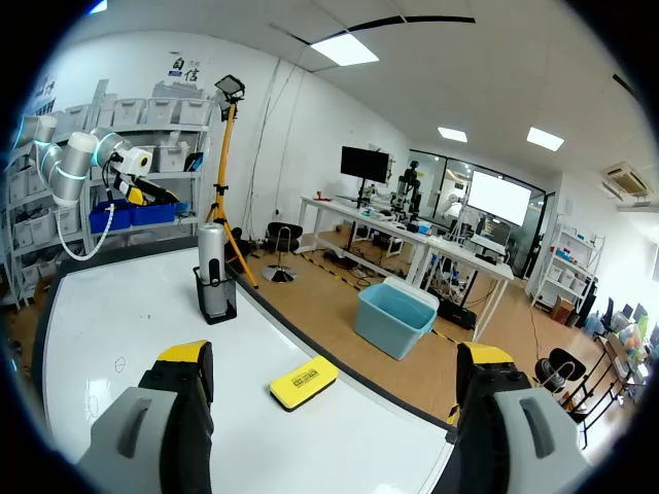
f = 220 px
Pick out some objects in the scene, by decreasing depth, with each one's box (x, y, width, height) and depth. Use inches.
- black monitor: [341, 146, 48, 37], 94.5 in
- black stool: [263, 222, 40, 61], 72.7 in
- yellow tripod: [206, 102, 52, 186], 70.0 in
- white long table: [299, 196, 128, 90], 66.2 in
- white projection screen: [467, 171, 64, 55], 57.5 in
- light blue plastic bin: [354, 284, 83, 76], 52.4 in
- white long table: [415, 237, 99, 105], 49.8 in
- black bottle holder: [193, 267, 44, 57], 14.8 in
- silver cylindrical bottle: [198, 223, 30, 93], 13.0 in
- yellow whiteboard eraser: [270, 356, 69, 56], 10.3 in

